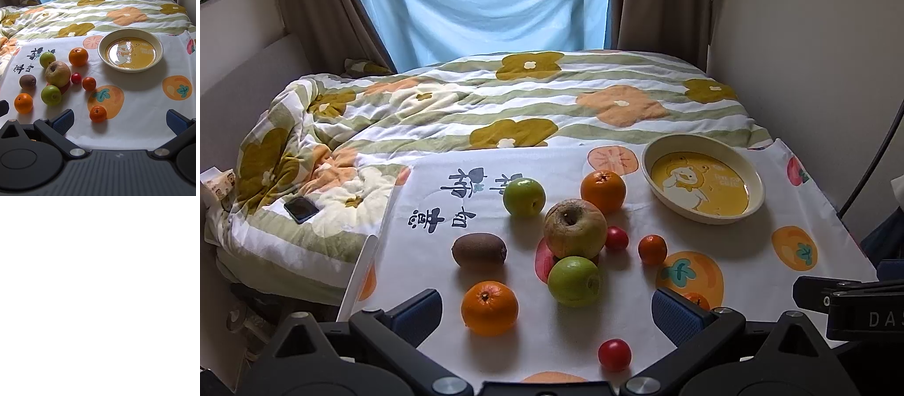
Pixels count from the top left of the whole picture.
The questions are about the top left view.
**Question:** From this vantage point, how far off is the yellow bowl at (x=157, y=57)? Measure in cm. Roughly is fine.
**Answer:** about 42 cm

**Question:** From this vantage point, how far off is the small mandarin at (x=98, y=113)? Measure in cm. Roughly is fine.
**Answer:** about 31 cm

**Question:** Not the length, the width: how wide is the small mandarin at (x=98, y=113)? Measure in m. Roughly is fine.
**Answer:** about 0.04 m

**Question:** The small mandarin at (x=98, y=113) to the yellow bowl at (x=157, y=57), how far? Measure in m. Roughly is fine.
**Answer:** about 0.24 m

